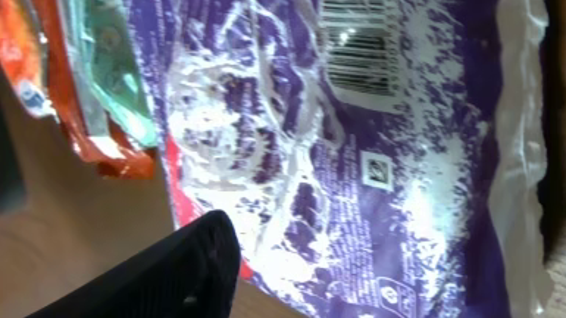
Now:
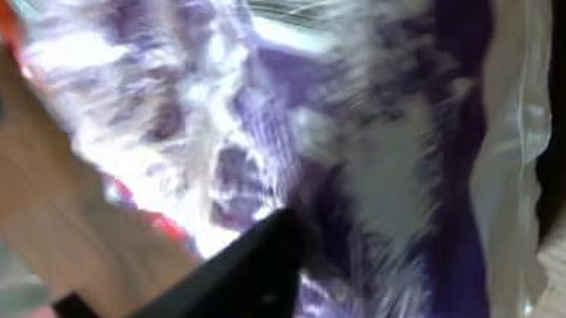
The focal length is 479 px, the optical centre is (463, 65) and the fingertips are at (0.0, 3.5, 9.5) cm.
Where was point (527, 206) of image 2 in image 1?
[532, 222]
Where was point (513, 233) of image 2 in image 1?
[523, 243]
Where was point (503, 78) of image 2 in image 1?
[509, 121]
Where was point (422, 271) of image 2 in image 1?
[457, 271]
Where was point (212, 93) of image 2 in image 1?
[298, 144]
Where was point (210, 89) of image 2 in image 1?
[298, 141]
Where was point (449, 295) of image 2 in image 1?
[480, 289]
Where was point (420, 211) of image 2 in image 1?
[455, 221]
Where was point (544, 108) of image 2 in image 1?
[540, 143]
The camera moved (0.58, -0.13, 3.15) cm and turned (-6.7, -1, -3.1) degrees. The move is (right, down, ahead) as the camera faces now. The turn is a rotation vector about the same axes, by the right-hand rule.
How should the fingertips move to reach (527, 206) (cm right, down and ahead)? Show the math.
Match in image 1: (532, 222)
Lens distortion: small
With the camera's turn undone = (532, 222) rotated by (6.7, 1, 3.1) degrees = (531, 166)
Parallax in y = 166 - 206 = -40 px
Pixels from centre = 166 - 65 = 101 px
Depth = (focal length × move down - pixels from centre × move ahead) / parallax = (479 × (-0.13) - 101 × 3.15) / (-40) = (-62.27 - 318.15) / (-40) = -380.42 / (-40) = 9.5 cm
Right of the camera = (x - centre x) × depth / focal length = (527 - 463) × 9.5 / 479 = 1.3 cm
Down from the camera = (y - centre y) × depth / focal length = (206 - 65) × 9.5 / 479 = 2.8 cm
Offset = (right, down, depth) - fingertips = (1.3, 2.8, 9.5) - (0.0, 3.5, 9.5) = (1.3, -0.7, 0.0) cm
Is that point where the fingertips would close? yes
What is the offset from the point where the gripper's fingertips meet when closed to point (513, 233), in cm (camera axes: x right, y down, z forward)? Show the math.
Match in image 1: (523, 243)
Lens distortion: small
With the camera's turn undone = (523, 243) rotated by (6.7, 1, 3.1) degrees = (521, 185)
Parallax in y = 185 - 233 = -48 px
Pixels from centre = 185 - 65 = 120 px
Depth = (focal length × move down - pixels from centre × move ahead) / parallax = (479 × (-0.13) - 120 × 3.15) / (-48) = (-62.27 - 378) / (-48) = -440.27 / (-48) = 9.2 cm
Right of the camera = (x - centre x) × depth / focal length = (513 - 463) × 9.2 / 479 = 1.0 cm
Down from the camera = (y - centre y) × depth / focal length = (233 - 65) × 9.2 / 479 = 3.2 cm
Offset = (right, down, depth) - fingertips = (1.0, 3.2, 9.2) - (0.0, 3.5, 9.5) = (1.0, -0.3, -0.3) cm
Is that point where the fingertips would close? yes
